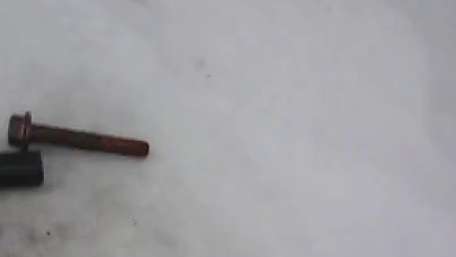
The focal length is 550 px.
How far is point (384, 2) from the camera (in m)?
0.45
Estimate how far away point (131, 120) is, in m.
0.32
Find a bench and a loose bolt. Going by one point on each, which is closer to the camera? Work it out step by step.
Bench: pixel (309, 99), depth ≈ 37.3 cm
Loose bolt: pixel (78, 140), depth ≈ 29.0 cm
Comparison: 29.0 < 37.3
Closer: loose bolt
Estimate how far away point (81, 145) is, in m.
0.29
